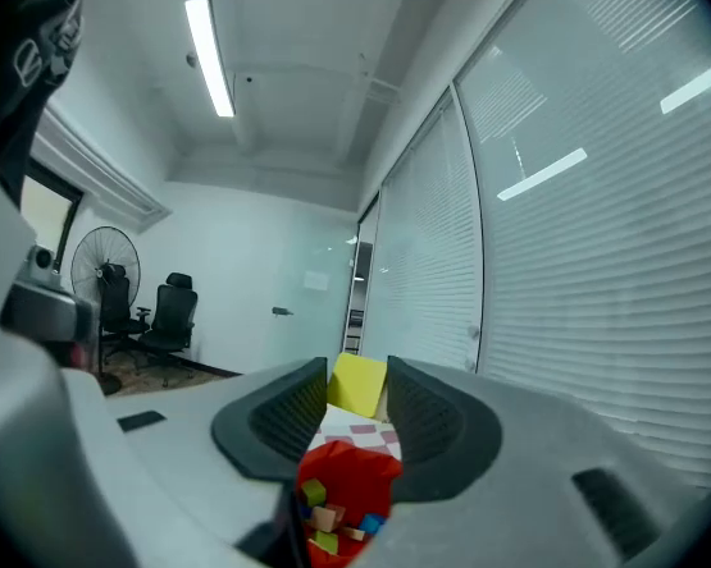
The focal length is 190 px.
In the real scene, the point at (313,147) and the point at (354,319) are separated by 2.66 m, point to point.
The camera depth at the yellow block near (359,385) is 0.11 m.
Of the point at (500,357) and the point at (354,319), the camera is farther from the point at (354,319).
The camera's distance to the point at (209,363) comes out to 2.05 m.
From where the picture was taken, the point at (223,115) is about 1.30 m away.
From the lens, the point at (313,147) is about 2.55 m away.
